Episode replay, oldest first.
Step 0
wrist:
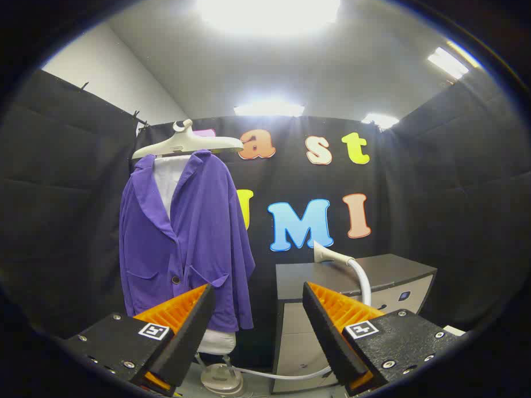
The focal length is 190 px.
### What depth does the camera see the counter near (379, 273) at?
Around 46.6 cm.

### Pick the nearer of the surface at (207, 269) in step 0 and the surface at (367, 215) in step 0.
It looks like the surface at (207, 269) in step 0 is nearer.

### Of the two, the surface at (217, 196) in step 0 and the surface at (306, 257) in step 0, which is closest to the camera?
The closer one is the surface at (217, 196) in step 0.

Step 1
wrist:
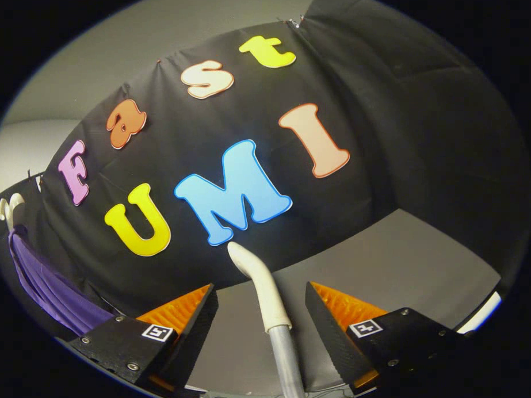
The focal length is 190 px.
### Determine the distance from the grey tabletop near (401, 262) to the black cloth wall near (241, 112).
It comes to 65.2 cm.

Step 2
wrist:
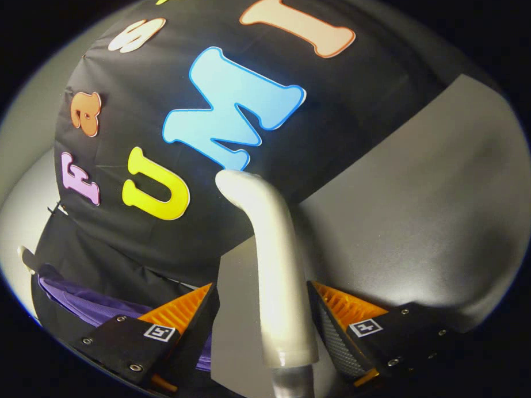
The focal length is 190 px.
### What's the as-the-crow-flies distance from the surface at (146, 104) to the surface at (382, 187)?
I'd say 59.6 cm.

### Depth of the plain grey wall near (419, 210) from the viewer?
Roughly 12.1 cm from the viewpoint.

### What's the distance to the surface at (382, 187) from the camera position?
Somewhere near 17.3 cm.

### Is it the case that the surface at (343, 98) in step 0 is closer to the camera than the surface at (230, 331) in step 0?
nope

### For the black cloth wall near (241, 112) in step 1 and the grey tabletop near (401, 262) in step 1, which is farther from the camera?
The black cloth wall, I'd say.

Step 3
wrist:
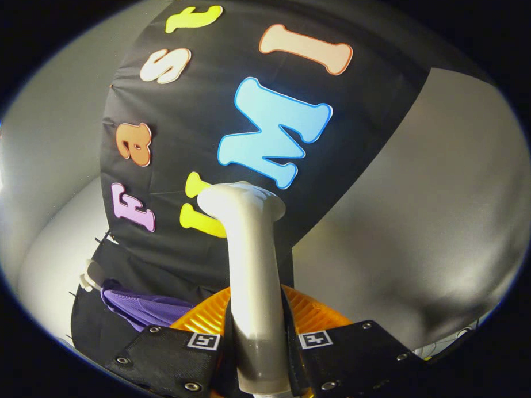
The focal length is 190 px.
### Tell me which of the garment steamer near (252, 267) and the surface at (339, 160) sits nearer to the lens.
The garment steamer near (252, 267) is in front.

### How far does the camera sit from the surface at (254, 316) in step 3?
8.6 cm from the camera.

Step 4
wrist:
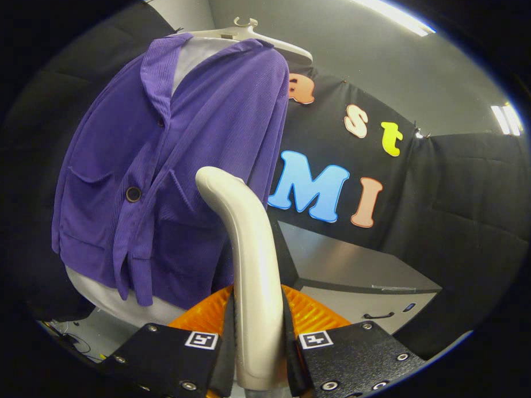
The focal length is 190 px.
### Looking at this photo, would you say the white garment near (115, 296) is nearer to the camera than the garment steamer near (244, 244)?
nope

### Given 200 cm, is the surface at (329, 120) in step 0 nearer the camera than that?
yep

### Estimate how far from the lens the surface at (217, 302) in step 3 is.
Its depth is about 10.2 cm.

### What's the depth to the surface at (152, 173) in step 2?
Estimated at 56.2 cm.

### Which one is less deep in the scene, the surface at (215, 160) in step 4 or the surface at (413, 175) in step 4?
Closer: the surface at (215, 160) in step 4

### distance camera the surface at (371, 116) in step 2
Approximately 39.6 cm.

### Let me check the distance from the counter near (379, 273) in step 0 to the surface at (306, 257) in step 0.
I get 50.0 cm.

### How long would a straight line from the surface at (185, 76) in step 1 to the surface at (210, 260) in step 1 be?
Roughly 84.0 cm.

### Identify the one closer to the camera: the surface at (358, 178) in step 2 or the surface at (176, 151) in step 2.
The surface at (358, 178) in step 2 is closer to the camera.

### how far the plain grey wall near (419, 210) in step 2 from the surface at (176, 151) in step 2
About 57.9 cm, straight-line.

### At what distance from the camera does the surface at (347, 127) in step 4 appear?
I'd say 86.2 cm.

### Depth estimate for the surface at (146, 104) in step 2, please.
Roughly 39.8 cm from the viewpoint.

